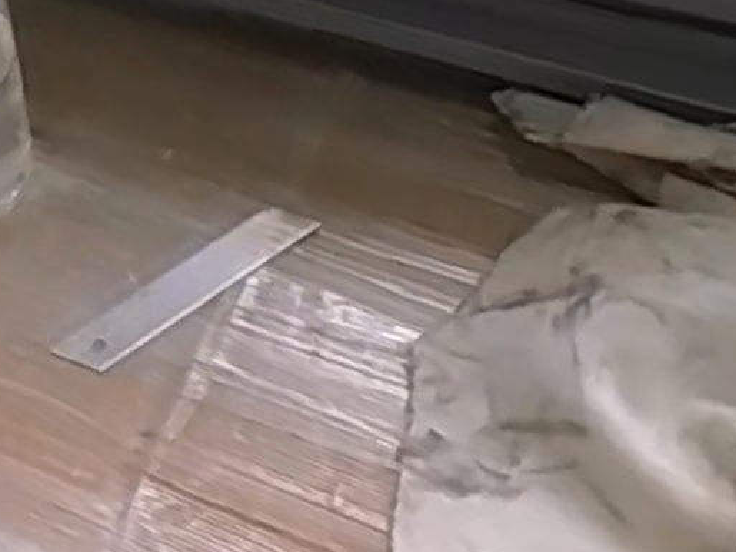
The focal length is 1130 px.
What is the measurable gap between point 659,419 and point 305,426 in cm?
10.5

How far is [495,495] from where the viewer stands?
0.366 m

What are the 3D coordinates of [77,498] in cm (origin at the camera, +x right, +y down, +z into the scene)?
(-9.0, 7.0, 34.7)

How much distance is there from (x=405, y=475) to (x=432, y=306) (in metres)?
0.062

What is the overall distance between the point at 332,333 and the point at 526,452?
69 millimetres

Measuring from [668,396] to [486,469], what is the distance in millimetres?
59

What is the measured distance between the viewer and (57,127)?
1.356 feet

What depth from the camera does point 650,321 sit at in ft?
1.247

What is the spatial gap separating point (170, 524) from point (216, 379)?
0.051m

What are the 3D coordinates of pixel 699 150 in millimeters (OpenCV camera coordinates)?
(103, -42, 407)

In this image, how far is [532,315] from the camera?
15.26 inches

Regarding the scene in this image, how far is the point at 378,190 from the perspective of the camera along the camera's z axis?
1.449 ft

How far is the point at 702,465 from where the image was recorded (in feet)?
1.247

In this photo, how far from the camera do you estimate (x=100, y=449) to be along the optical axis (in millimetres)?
356

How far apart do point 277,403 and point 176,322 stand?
4.5 centimetres

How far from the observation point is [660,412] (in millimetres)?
381

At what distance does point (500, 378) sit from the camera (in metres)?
0.380

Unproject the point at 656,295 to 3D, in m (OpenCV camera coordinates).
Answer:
(0.084, 0.005, 0.384)
